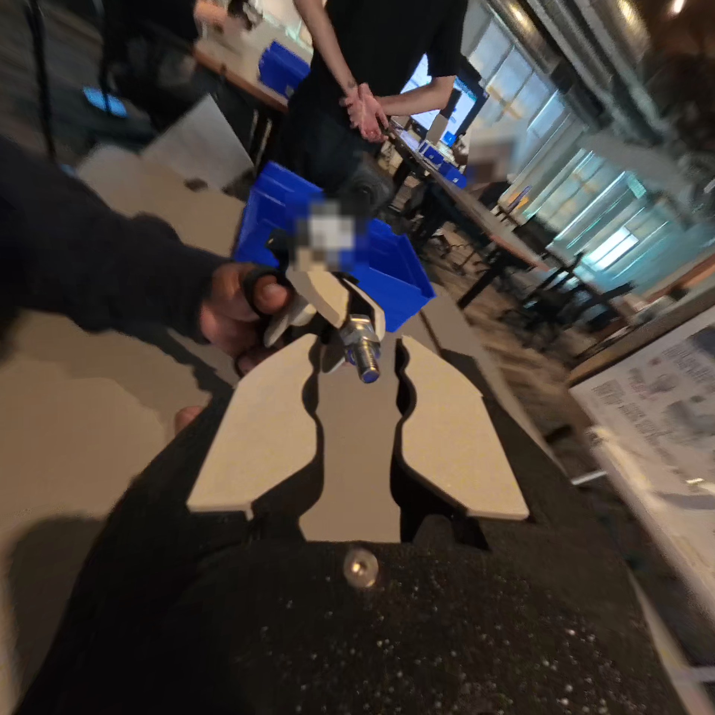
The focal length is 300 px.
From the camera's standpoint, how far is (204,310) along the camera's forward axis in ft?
0.795

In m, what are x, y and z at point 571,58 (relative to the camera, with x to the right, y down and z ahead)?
(3.091, -4.331, 4.342)

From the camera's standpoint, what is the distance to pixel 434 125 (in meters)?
3.048

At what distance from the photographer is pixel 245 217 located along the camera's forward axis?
432mm

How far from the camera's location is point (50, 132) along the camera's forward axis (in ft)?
4.169

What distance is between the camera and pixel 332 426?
33.9cm

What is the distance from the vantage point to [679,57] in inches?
143.93

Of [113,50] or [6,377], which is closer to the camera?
[6,377]

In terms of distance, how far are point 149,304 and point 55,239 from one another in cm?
7.3

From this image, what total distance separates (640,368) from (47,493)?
487 mm

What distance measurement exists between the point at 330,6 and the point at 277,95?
0.555 metres

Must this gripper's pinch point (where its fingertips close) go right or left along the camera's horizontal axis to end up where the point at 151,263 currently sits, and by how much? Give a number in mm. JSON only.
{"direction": "left", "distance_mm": 166}

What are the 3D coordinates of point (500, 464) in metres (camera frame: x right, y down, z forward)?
(0.035, 0.026, 0.073)

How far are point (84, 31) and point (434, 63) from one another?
12.092ft

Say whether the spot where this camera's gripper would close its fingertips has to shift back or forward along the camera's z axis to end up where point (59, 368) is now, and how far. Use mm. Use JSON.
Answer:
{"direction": "forward", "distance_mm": 97}

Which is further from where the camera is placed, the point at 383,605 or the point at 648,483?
the point at 648,483

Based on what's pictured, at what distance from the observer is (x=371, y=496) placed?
0.308 meters

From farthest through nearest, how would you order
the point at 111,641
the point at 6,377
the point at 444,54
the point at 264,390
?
the point at 444,54
the point at 6,377
the point at 264,390
the point at 111,641

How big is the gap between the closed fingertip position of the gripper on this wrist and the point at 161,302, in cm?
19.5

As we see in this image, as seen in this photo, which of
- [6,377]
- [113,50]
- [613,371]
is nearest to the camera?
[6,377]

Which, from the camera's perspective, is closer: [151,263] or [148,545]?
[148,545]

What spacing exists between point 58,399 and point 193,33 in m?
1.902

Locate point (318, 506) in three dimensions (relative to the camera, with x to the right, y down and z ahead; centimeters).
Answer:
(-3.6, 13.6, 27.4)

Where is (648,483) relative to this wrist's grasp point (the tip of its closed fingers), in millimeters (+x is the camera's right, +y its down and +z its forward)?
(252, 117, 116)

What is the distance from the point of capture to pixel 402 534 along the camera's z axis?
0.295 metres

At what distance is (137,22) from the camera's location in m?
1.292

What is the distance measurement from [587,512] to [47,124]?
6.688 feet
